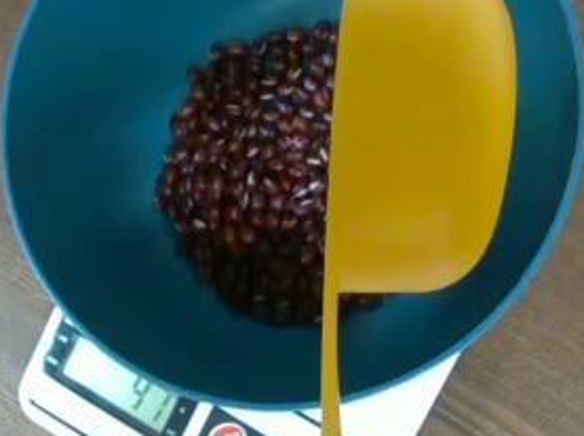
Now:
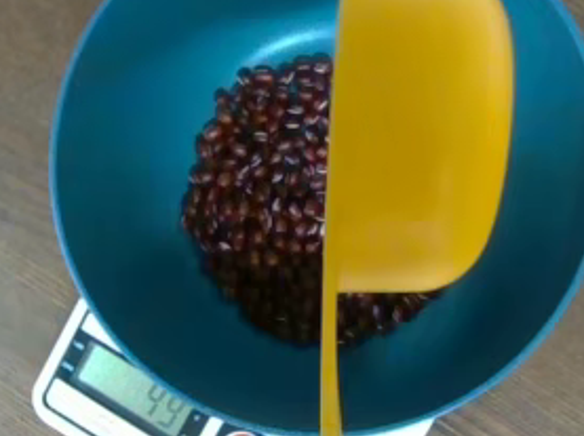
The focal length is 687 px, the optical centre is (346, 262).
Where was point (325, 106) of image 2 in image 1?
[299, 76]
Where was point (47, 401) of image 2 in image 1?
[34, 398]
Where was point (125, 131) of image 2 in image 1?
[88, 106]
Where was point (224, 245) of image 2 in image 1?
[199, 223]
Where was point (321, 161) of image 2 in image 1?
[299, 133]
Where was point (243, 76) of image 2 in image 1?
[216, 51]
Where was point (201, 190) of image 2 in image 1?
[175, 169]
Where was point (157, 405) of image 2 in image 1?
[142, 399]
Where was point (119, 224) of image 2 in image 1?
[82, 200]
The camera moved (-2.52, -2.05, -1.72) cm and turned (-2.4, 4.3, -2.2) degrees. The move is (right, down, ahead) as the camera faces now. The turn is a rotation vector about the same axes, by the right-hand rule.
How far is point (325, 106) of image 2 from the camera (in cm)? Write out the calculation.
Same point in image 1: (299, 76)
Lens distortion: small
Without the rotation = (299, 76) rotated by (2.4, -4.3, 2.2) degrees = (254, 40)
Disparity in x = 254 − 325 = -71 px
Pixels from centre = 254 − 346 = -92 px
Depth = (focal length × move right − pixels from centre × move ahead) / disparity = (687 × (-2.52) − (-92) × (-1.72)) / (-71) = (-1731.24 − 158.24) / (-71) = -1889.48 / (-71) = 26.6 cm
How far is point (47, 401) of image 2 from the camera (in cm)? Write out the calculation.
Same point in image 1: (34, 398)
Lens distortion: small
Without the rotation = (34, 398) rotated by (2.4, -4.3, 2.2) degrees = (-33, 360)
Disparity in x = -33 − 47 = -80 px
Pixels from centre = -33 − 346 = -379 px
Depth = (focal length × move right − pixels from centre × move ahead) / disparity = (687 × (-2.52) − (-379) × (-1.72)) / (-80) = (-1731.24 − 651.88) / (-80) = -2383.12 / (-80) = 29.8 cm
